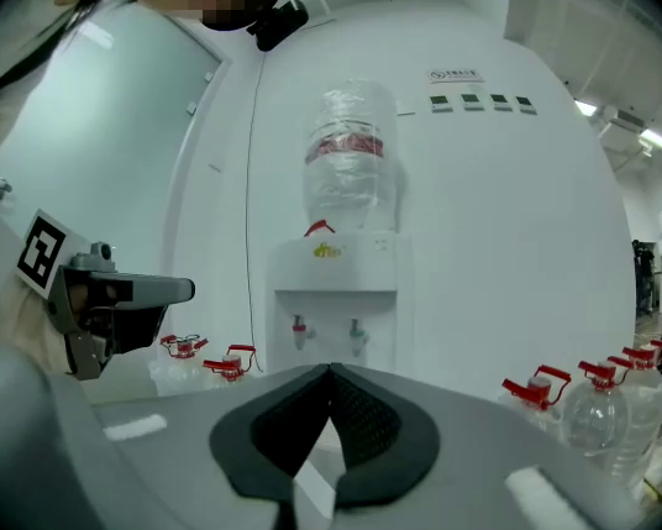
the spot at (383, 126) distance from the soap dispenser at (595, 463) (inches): No soap dispenser visible.
